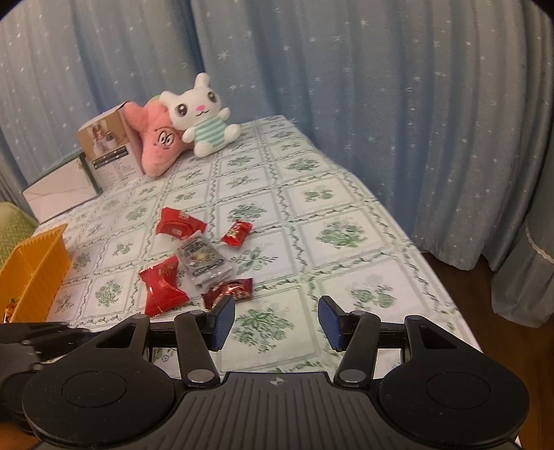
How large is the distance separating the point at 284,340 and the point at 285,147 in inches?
15.02

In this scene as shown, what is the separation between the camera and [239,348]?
0.207 meters

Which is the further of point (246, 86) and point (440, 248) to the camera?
point (440, 248)

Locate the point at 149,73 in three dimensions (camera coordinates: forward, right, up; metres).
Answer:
(0.603, -0.387, 0.506)

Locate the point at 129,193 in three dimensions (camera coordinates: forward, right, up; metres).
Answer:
(0.503, -0.326, 0.101)

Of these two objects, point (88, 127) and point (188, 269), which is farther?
point (88, 127)

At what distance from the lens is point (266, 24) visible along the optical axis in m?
0.540

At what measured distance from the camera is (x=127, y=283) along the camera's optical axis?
0.963 ft

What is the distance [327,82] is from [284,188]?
50.6 cm

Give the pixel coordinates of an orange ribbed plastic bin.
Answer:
(34, 272)

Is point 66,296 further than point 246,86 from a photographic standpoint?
No

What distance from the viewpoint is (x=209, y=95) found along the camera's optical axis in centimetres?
49.2

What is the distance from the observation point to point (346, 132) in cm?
77.1

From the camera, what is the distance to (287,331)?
21.2 centimetres

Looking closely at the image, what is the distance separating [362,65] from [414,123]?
268 mm

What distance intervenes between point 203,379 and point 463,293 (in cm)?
124.8

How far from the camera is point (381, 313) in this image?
202 mm

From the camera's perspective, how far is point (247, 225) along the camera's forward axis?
30.9cm
